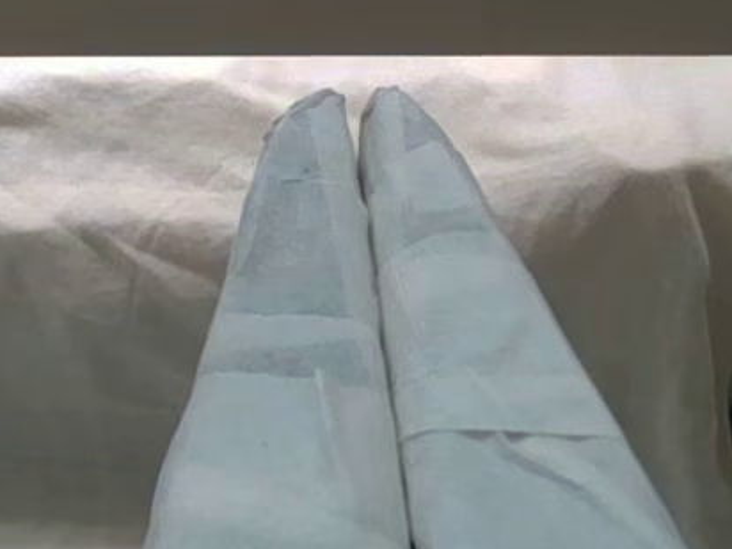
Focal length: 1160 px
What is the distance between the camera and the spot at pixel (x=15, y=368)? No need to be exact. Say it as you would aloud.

Six hundred seventy-nine millimetres.

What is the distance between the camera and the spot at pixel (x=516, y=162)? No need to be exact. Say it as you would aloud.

Six hundred fifty-one millimetres.

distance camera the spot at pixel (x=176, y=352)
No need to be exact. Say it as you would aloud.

Six hundred sixty-eight millimetres.

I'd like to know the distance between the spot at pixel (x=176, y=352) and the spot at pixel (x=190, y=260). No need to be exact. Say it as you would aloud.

Fifty-six millimetres.

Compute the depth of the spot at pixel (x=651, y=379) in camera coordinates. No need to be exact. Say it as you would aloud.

Six hundred sixty-seven millimetres.

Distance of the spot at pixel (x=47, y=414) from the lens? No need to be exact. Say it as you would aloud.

Six hundred ninety-two millimetres.

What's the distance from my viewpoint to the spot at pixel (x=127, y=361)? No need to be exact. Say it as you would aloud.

Six hundred seventy-four millimetres.

